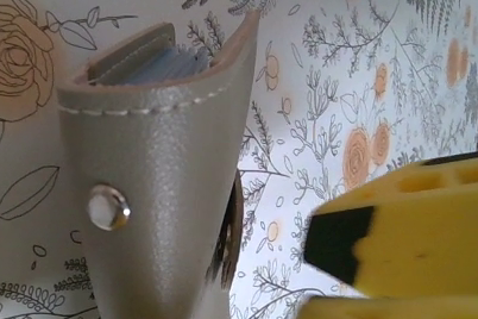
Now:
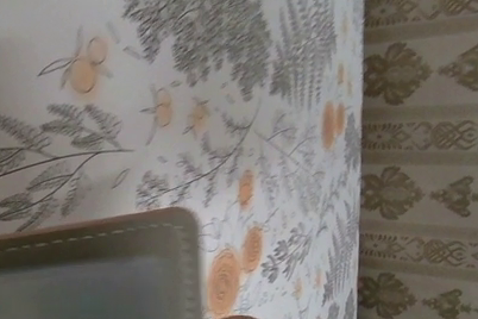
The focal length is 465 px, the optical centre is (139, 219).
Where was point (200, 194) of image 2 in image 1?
[346, 62]
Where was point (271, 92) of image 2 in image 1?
[408, 0]
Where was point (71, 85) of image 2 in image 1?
out of view
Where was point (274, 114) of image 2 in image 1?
[408, 23]
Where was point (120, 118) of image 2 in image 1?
out of view
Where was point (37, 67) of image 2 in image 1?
out of view
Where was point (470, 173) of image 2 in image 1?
out of view
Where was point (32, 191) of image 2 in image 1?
out of view
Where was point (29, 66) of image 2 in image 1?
out of view
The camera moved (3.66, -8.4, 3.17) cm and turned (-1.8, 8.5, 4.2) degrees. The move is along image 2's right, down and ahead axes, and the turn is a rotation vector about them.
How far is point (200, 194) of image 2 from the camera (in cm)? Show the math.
Same point in image 1: (346, 62)
Lens distortion: small
Corrected for the turn = (346, 62) rotated by (1.8, -8.5, -4.2) degrees = (258, 42)
Shift in y = 42 - 194 = -152 px
Pixels from centre = 42 - 219 = -177 px
Depth = (focal length · move down - pixels from centre · move ahead) / shift = (465 · (-8.4) - (-177) · 3.17) / (-152) = (-3906 - (-561.09)) / (-152) = -3344.91 / (-152) = 22.0 cm
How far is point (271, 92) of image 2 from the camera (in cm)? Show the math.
Same point in image 1: (408, 0)
Lens distortion: small
Corrected for the turn = (408, 0) rotated by (1.8, -8.5, -4.2) degrees = (310, -18)
Shift in y = -18 - 92 = -110 px
Pixels from centre = -18 - 219 = -237 px
Depth = (focal length · move down - pixels from centre · move ahead) / shift = (465 · (-8.4) - (-237) · 3.17) / (-110) = (-3906 - (-751.29)) / (-110) = -3154.71 / (-110) = 28.7 cm
